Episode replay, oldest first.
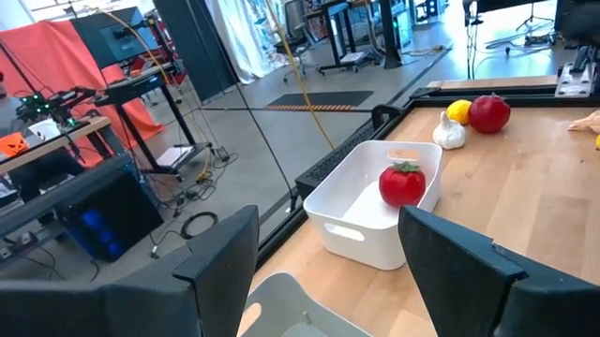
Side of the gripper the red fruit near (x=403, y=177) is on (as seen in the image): right
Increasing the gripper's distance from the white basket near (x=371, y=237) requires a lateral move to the left.
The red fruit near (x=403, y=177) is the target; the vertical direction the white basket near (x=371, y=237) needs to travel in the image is up.
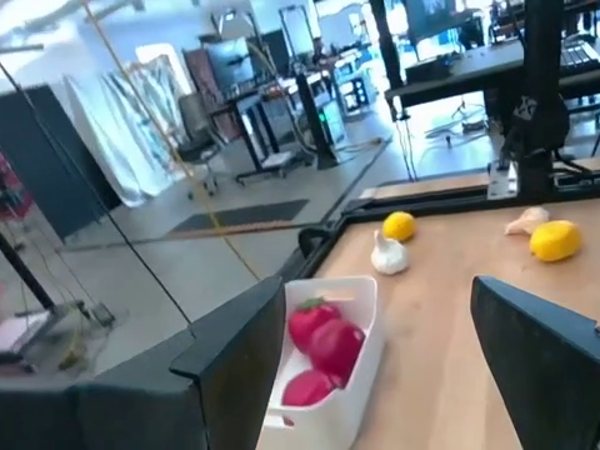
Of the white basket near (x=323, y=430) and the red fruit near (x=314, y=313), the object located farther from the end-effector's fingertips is the red fruit.
